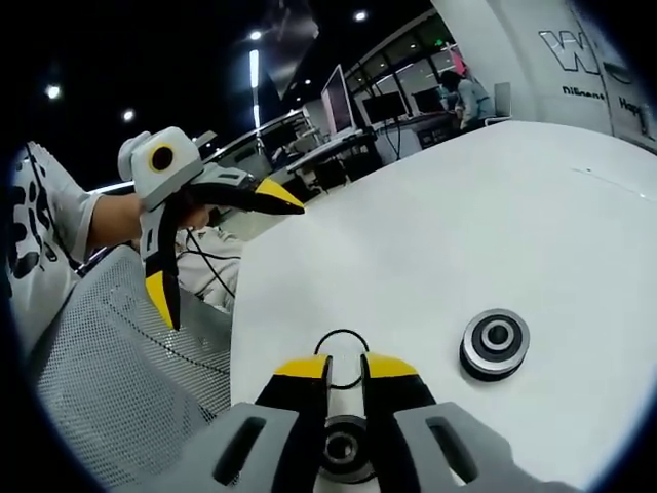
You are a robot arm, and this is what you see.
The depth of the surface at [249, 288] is 301mm.
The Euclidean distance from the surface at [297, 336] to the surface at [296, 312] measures 33mm.
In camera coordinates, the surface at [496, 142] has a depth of 415mm.
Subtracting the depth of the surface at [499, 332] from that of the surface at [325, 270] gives 166mm.
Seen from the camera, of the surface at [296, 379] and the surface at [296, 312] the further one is the surface at [296, 312].
